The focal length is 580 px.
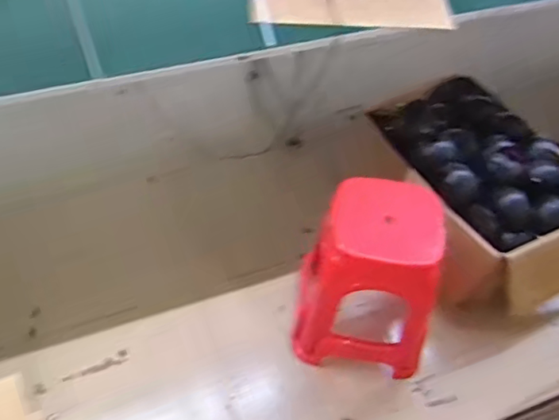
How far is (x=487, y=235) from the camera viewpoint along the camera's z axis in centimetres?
164.1

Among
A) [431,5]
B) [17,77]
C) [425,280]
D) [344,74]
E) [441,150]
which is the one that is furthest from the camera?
[344,74]

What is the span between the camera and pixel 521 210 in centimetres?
160.9

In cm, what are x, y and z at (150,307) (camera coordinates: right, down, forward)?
(-40.1, 30.2, 178.5)

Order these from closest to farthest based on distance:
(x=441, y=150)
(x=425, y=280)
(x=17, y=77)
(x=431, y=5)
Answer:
(x=17, y=77) < (x=425, y=280) < (x=431, y=5) < (x=441, y=150)

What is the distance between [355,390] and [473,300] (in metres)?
0.44

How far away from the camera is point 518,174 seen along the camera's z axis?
1.62 meters

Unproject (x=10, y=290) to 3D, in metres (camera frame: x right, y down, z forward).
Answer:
(-0.775, 0.232, 1.659)

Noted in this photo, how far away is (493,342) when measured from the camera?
5.585 ft

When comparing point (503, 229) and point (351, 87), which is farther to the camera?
point (351, 87)

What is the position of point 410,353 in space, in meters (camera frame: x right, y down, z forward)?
(0.341, 0.375, 1.503)

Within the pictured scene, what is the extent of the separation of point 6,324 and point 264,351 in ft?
2.45

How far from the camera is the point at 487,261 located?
1.60 m

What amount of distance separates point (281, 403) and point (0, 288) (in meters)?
0.87

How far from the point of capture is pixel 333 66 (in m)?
2.27

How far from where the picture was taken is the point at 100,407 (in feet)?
5.02

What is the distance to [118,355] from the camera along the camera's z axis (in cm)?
162.1

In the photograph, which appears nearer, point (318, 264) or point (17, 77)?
point (17, 77)

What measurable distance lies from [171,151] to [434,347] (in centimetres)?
103.1

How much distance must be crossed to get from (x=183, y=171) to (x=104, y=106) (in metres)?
0.30

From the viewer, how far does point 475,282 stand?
1666mm

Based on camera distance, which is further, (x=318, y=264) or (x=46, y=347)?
(x=46, y=347)

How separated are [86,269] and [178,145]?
467 mm
